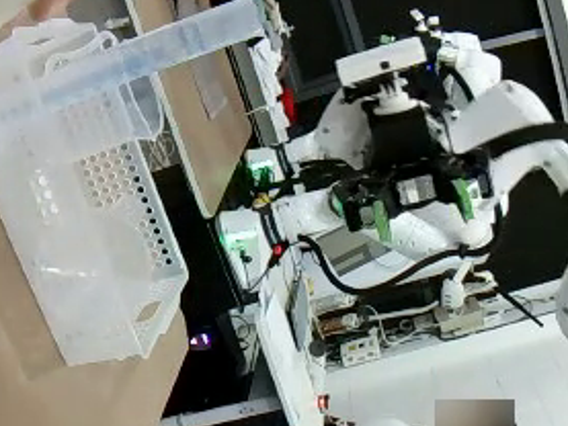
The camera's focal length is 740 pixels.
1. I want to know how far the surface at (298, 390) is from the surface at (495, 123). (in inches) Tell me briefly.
The surface at (495, 123) lies at a distance from the surface at (298, 390) of about 60.6 in.
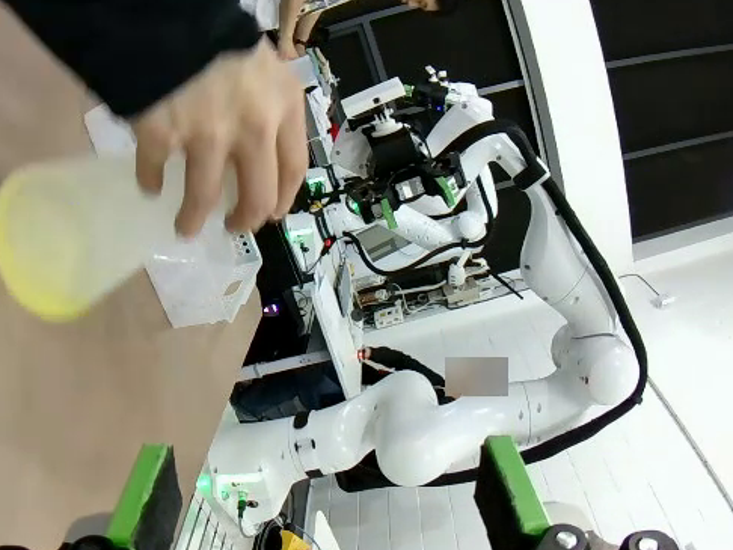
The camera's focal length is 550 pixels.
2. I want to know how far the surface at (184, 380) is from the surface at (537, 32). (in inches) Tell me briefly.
The surface at (537, 32) lies at a distance from the surface at (184, 380) of about 176.8 in.
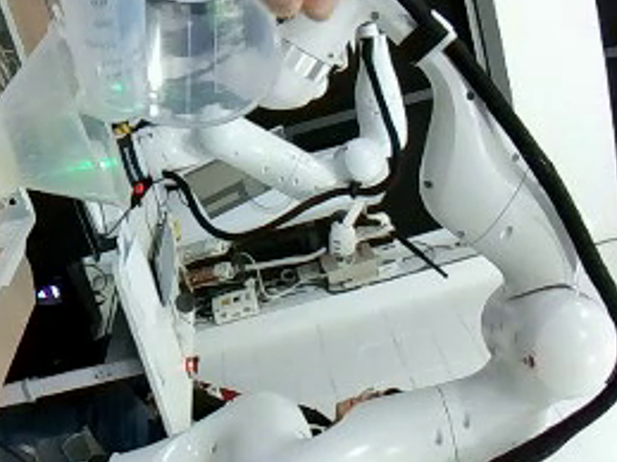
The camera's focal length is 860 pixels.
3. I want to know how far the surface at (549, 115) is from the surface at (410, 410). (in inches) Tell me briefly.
The surface at (410, 410) lies at a distance from the surface at (549, 115) of about 173.5 in.
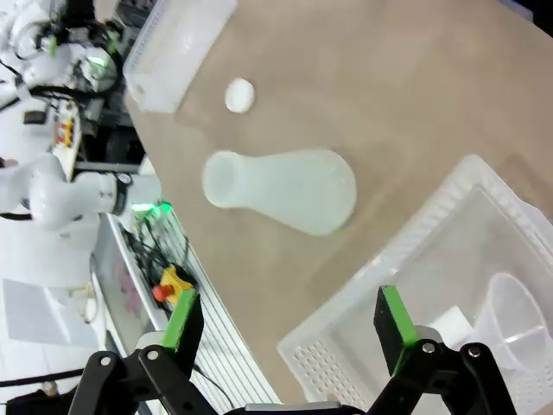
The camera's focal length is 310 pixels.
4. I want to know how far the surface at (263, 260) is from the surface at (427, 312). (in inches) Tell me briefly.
The surface at (427, 312) lies at a distance from the surface at (263, 260) of about 9.5 in.
